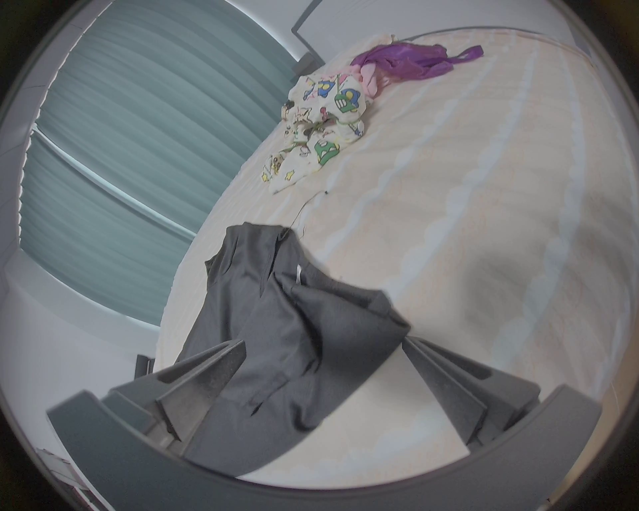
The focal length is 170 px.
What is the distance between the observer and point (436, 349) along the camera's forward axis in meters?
0.067

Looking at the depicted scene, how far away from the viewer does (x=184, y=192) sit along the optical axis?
3.957ft

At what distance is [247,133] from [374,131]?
1457 millimetres

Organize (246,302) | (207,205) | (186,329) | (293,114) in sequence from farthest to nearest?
(207,205), (186,329), (293,114), (246,302)

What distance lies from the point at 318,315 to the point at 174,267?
205.8 cm

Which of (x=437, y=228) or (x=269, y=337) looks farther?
(x=269, y=337)

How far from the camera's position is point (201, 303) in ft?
1.209

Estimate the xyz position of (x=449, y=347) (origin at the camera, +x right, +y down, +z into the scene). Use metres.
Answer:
(0.072, 0.051, 0.075)

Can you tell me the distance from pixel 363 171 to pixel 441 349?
0.609ft

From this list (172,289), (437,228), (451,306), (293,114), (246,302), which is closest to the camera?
(451,306)

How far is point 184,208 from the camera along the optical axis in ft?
4.156

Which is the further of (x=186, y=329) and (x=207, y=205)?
(x=207, y=205)

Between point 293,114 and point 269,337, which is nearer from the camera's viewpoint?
point 269,337

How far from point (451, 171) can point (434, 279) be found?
0.315 feet

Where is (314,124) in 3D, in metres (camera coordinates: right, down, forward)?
(-0.010, -0.229, 0.257)

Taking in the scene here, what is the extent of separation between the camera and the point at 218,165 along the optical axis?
4.026ft

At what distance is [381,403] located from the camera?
0.082 metres

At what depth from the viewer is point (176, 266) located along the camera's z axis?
150.2 cm

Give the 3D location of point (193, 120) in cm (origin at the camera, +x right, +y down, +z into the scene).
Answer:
(-98.2, -105.0, 92.8)

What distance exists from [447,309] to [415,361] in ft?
0.118

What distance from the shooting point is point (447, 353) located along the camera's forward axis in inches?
2.37

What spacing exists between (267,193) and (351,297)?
0.329 metres

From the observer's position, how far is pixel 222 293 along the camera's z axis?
0.898 feet
